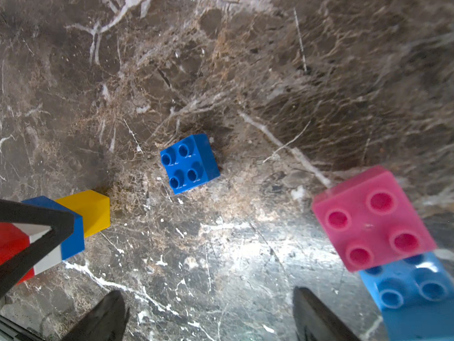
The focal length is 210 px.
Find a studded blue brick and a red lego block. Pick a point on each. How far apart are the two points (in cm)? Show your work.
Studded blue brick: at (188, 159), depth ≈ 14.4 cm
Red lego block: at (372, 224), depth ≈ 8.6 cm
Gap in the image plane ≈ 8.6 cm
Depth gap = 14.4 − 8.6 = 5.8 cm
Total distance = √(gap in the image plane² + depth gap²) = √(8.6² + 5.8²) = 10.4 cm
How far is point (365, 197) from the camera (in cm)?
8.5
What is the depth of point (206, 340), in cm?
19.9
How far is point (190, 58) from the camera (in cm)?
15.0
